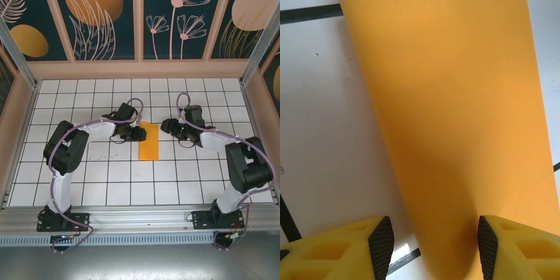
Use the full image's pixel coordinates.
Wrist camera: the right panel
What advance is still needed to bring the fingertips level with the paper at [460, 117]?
1.0 in.
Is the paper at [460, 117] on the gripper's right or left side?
Right.
